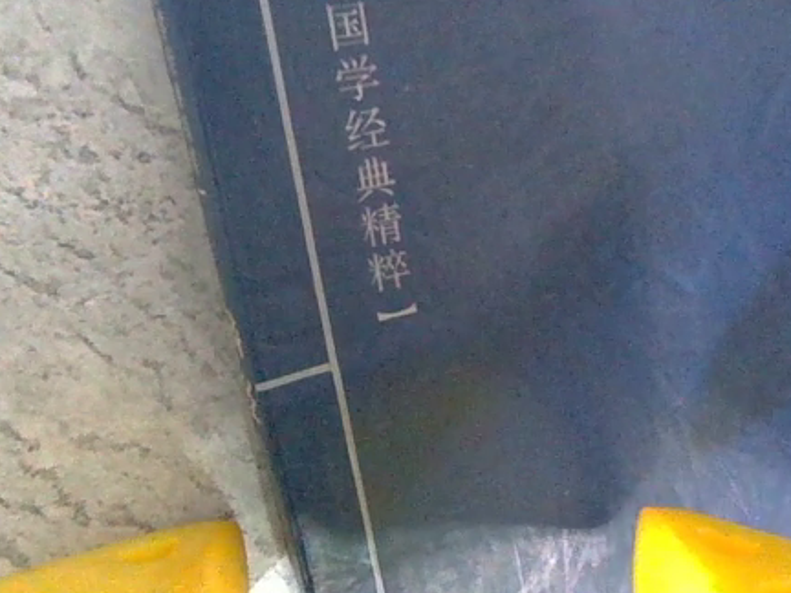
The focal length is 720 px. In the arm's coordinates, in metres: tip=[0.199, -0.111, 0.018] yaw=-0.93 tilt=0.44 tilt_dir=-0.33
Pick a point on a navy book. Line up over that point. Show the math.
Navy book: at (563, 207)
Where the gripper would land: (431, 546)
Offset right in the picture ≈ 0.015 m
Offset up in the picture ≈ 0.044 m
Picture right, in the arm's axes = (cos(yaw), sin(yaw)) = (cos(-0.93), sin(-0.93)) = (0.598, -0.802)
Picture up, in the arm's axes = (-sin(yaw), cos(yaw)) = (0.802, 0.598)
Move = offset right · picture right + offset up · picture up = 0.015 · (0.598, -0.802) + 0.044 · (0.802, 0.598) = (0.044, 0.014) m
New position = tip + move = (0.199, -0.111) + (0.044, 0.014) = (0.243, -0.097) m
Length of the move = √(0.044² + 0.014²) = 0.046 m
Lined up already (within 0.02 m)? 0.046 ≥ 0.02, so no
